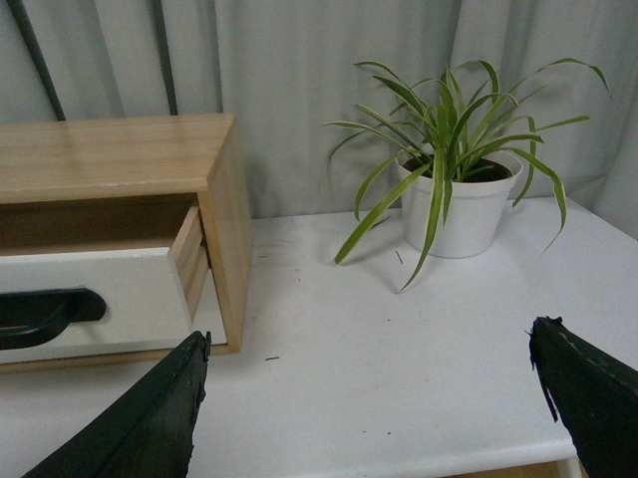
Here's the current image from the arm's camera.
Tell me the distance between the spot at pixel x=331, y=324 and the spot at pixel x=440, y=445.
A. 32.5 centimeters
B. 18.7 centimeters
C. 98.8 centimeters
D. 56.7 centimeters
B
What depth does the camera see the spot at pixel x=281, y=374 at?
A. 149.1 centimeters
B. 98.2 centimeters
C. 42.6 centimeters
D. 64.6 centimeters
C
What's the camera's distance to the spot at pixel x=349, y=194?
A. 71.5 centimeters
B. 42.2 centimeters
A
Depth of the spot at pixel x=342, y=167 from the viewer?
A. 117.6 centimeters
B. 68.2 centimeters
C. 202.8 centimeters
B
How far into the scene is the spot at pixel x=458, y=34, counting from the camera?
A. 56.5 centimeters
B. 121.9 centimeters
A
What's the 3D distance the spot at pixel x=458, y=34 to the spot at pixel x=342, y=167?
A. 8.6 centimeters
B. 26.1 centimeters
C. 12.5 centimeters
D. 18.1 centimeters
B
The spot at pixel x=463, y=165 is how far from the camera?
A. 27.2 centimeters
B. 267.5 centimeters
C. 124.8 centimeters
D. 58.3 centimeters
D
